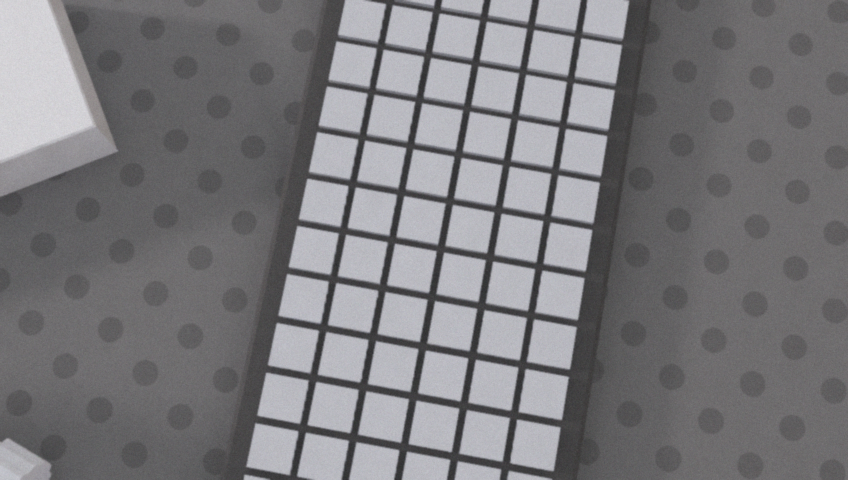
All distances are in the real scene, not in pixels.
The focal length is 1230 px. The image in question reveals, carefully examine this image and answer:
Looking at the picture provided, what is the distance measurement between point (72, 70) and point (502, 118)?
0.541 feet

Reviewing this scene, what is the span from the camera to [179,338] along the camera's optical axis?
47.8 cm

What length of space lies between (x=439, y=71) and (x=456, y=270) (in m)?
0.080

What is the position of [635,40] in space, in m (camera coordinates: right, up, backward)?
(0.084, 0.079, -0.489)

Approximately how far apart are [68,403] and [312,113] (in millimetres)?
146

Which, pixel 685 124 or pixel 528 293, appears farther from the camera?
pixel 685 124

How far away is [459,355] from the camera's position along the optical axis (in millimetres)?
462

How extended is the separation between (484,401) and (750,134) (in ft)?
0.508

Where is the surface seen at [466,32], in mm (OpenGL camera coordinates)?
(17, 82, -486)

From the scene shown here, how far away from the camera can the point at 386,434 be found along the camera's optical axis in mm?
453

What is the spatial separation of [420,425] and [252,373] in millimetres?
66

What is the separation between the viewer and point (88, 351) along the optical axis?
0.476 m

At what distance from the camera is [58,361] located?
0.476 m

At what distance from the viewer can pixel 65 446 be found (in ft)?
1.538

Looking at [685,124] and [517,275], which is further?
[685,124]

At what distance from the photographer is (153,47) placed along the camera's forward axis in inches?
19.79

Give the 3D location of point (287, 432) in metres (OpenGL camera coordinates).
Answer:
(-0.050, -0.071, -0.453)

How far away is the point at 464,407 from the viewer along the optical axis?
458 millimetres

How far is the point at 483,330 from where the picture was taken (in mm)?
461

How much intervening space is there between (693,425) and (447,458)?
9.7 cm

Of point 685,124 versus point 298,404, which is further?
point 685,124
